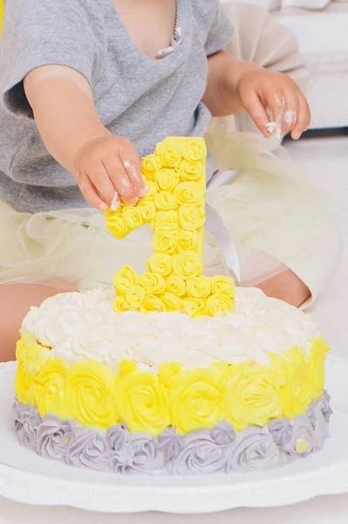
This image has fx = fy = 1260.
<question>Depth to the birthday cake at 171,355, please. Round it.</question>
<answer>89 cm</answer>
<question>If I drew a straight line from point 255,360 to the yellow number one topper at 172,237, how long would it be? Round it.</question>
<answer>13 cm</answer>
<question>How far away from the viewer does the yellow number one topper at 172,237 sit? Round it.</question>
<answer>97 cm</answer>
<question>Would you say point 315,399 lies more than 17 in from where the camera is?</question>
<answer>yes</answer>
